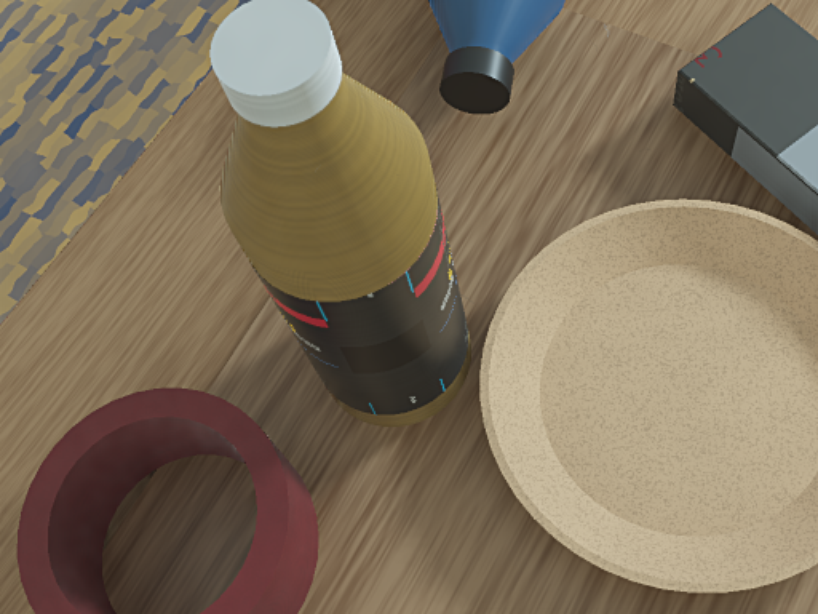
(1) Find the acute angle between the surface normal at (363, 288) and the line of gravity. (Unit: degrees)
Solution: 90 deg.
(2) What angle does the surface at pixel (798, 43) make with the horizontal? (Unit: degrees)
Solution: 0 deg.
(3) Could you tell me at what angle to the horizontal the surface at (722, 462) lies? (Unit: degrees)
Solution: 0 deg.
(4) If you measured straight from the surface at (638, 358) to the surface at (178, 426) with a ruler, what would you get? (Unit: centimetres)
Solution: 17.9 centimeters.
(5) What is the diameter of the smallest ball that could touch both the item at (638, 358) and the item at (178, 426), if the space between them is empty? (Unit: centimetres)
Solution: 7.2 centimeters.
